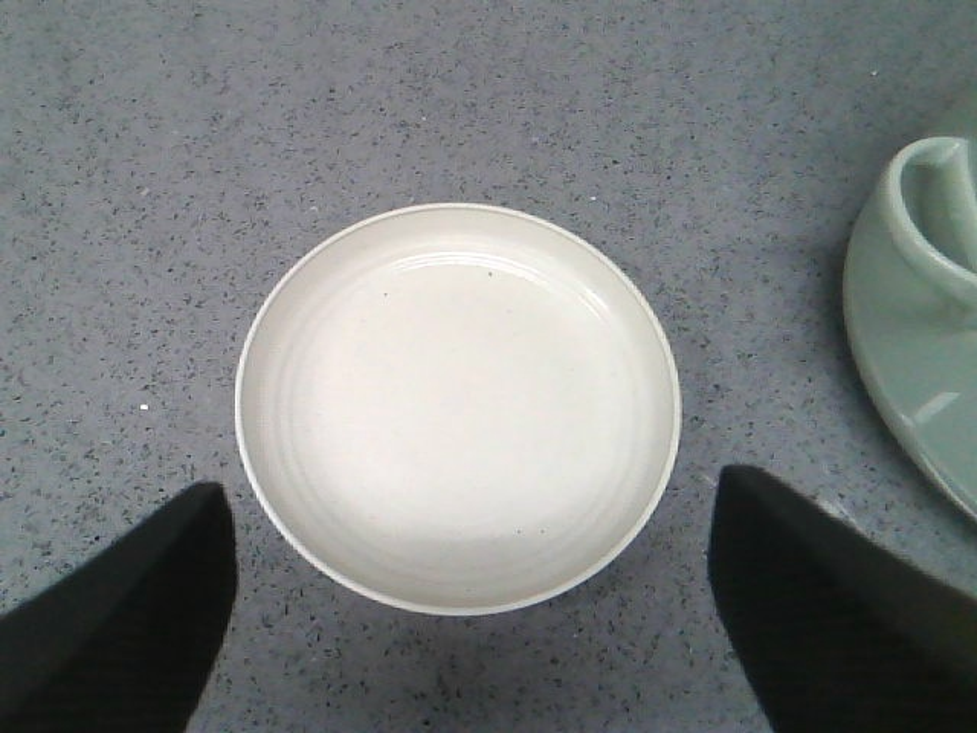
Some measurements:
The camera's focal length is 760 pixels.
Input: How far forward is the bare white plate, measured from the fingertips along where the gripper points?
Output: Roughly 20.8 cm.
